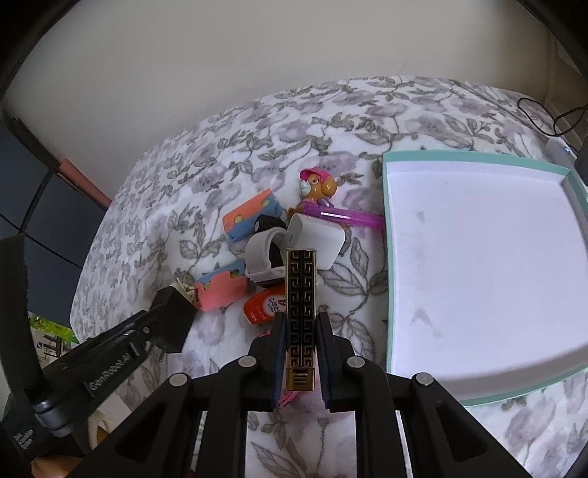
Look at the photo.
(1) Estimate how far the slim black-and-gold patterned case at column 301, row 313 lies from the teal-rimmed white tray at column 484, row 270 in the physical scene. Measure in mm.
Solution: 167 mm.
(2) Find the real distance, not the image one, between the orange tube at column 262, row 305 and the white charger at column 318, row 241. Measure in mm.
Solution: 73 mm.
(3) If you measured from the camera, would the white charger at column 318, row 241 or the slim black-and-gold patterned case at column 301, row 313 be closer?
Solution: The slim black-and-gold patterned case.
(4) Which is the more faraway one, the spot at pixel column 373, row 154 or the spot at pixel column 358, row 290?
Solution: The spot at pixel column 373, row 154.
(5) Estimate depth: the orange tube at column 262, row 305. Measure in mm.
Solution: 192 mm.
